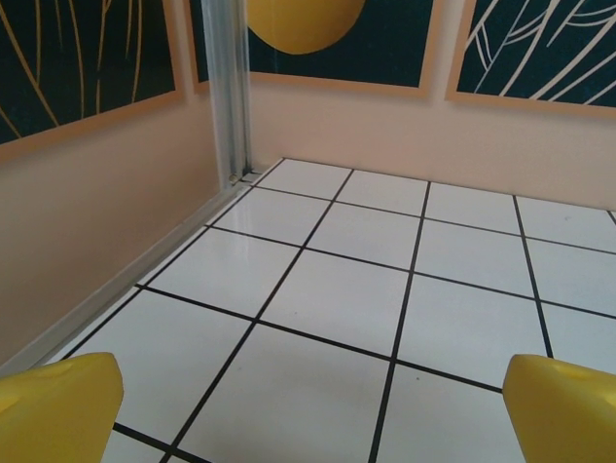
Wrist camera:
nearer the camera? the spot at (445, 42) or the spot at (388, 264)
Answer in a sentence.
Answer:
From the camera's viewpoint, the closer of the spot at (445, 42) and the spot at (388, 264) is the spot at (388, 264).
How far do you reckon the spot at (75, 46) is from the spot at (501, 290) in mm? Answer in a sentence.
Answer:
The segment joining the spot at (75, 46) and the spot at (501, 290) has a length of 397 mm.
how far away is the spot at (69, 87) from the camera in this shot
(in mm) Tell me briefly.
Answer:
The spot at (69, 87) sits 307 mm from the camera.
The spot at (69, 87) to the spot at (388, 264), how far in mm? Answer in a sentence.
Answer:
The actual distance between the spot at (69, 87) and the spot at (388, 264) is close to 303 mm.
Need the closer of the spot at (75, 46) and the spot at (244, 98) to the camera. Answer in a sentence.
Answer:
Of the spot at (75, 46) and the spot at (244, 98), the camera is closer to the spot at (75, 46).
Which of these is closer to the viewer: the spot at (501, 290) or the spot at (311, 386)? Answer in a sentence.
Answer:
Between the spot at (501, 290) and the spot at (311, 386), the one more in the foreground is the spot at (311, 386).
Calculate the distance from the spot at (311, 386) to the spot at (244, 98). (in mm) Answer in a sentence.
Answer:
The spot at (244, 98) lies at a distance from the spot at (311, 386) of about 403 mm.
